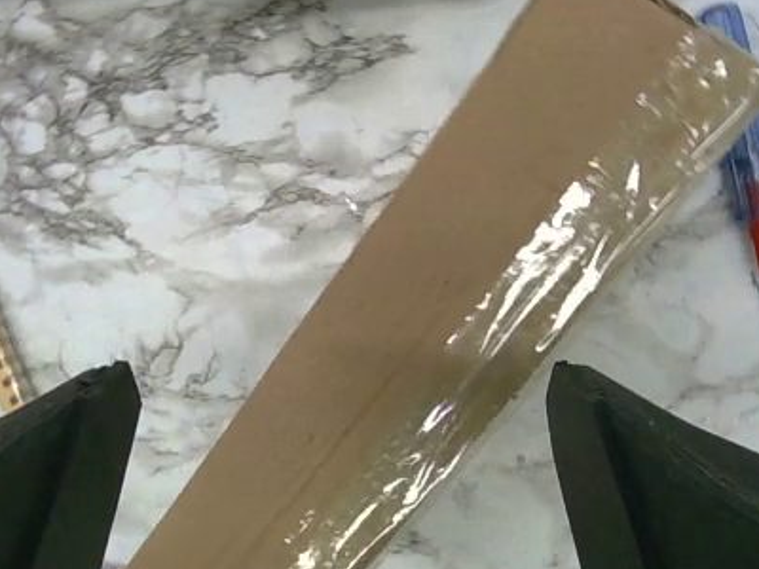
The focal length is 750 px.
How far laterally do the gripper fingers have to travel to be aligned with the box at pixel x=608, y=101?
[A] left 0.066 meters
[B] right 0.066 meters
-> [B] right 0.066 meters
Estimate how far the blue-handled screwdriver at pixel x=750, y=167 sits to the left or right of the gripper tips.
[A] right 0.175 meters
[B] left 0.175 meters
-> [A] right 0.175 meters
